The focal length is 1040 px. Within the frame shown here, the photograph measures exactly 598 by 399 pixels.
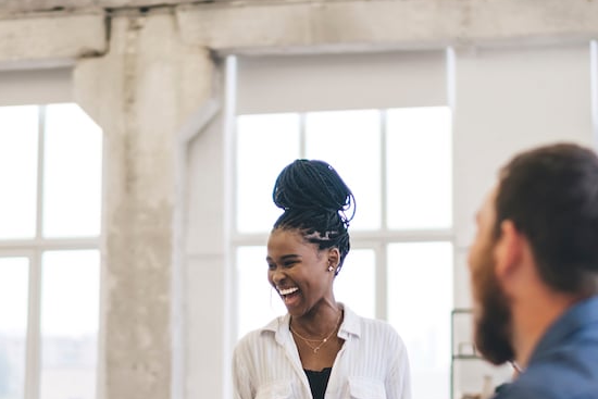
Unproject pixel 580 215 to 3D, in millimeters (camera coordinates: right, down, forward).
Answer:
(363, 21, 1332)

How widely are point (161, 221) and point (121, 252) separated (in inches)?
16.7

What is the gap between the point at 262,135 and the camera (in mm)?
9062

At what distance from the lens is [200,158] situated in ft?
29.4

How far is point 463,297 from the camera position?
8.15 meters

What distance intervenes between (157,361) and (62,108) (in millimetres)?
2595

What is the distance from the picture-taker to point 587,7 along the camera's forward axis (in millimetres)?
8110

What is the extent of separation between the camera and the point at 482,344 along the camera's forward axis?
147 centimetres

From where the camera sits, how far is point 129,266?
27.9 ft

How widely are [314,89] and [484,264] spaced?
7529mm

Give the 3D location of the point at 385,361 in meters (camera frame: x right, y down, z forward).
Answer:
(0.24, 0.44, 2.81)

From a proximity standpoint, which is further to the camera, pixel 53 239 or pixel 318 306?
pixel 53 239

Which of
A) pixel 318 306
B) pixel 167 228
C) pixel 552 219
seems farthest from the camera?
pixel 167 228

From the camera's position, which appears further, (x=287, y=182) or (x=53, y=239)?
(x=53, y=239)

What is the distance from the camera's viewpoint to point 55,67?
9.32 meters

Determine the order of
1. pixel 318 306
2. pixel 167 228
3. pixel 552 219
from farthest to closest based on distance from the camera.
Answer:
pixel 167 228, pixel 318 306, pixel 552 219

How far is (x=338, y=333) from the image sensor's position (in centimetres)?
283

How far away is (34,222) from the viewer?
9385 mm

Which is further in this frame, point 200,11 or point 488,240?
point 200,11

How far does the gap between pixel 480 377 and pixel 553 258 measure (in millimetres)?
6972

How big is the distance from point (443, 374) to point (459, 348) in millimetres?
398

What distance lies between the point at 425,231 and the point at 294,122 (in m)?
1.51

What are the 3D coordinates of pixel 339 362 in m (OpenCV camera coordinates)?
(0.11, 0.44, 2.76)
